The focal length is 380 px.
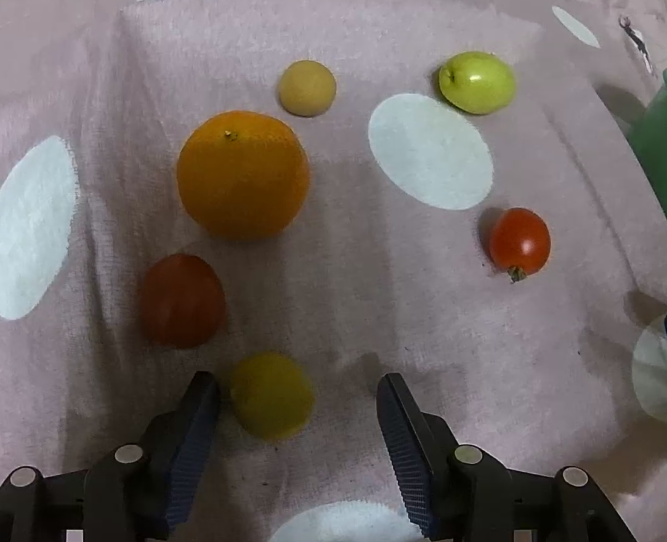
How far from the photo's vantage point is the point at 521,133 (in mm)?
191

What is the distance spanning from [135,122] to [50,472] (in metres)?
0.130

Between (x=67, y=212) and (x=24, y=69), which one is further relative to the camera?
(x=24, y=69)

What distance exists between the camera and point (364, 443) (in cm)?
12.3

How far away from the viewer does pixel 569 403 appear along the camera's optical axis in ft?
0.466

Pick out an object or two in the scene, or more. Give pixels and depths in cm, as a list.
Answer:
- pink cloth (353, 294): 14.2 cm

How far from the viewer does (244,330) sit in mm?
128

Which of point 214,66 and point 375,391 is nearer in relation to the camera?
point 375,391

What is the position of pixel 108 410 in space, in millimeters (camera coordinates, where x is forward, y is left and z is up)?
(86, 61, -38)

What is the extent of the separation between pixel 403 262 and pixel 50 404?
136 millimetres

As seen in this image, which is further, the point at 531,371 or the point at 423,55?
the point at 423,55

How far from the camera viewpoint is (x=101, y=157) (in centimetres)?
10.9

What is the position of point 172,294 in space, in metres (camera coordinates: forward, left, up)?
(0.105, 0.047, -0.007)

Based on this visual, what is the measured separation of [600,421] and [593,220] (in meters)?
0.106

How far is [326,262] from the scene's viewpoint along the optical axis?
14.4cm

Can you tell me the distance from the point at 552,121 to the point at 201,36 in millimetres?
202

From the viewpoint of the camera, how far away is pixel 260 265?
0.138 metres

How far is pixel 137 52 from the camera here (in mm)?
138
